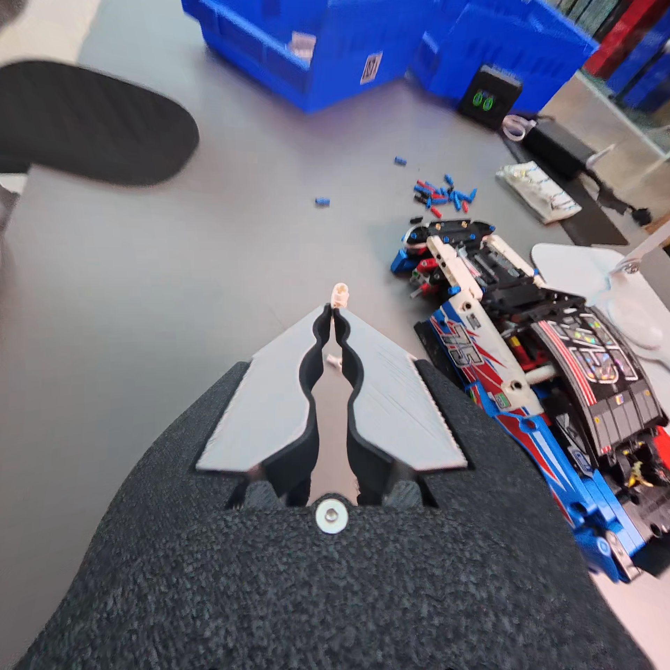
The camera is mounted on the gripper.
The z-distance from the camera to the small cream connector pin near <341, 292> is 15.1 cm.
The camera sees the surface at <504, 292> at a depth of 21.8 cm.
The camera is separated from the car near <544, 362> by 18.8 cm.
